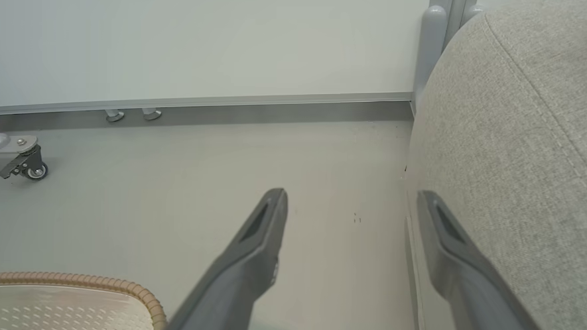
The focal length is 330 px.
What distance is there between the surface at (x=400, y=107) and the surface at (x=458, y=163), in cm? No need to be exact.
51 centimeters
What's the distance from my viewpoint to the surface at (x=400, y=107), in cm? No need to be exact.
67 centimeters
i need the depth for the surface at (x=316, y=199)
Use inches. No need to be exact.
21 inches
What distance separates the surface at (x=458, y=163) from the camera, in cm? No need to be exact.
19 centimeters
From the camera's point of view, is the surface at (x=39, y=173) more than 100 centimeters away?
no
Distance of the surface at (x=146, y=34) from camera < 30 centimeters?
no
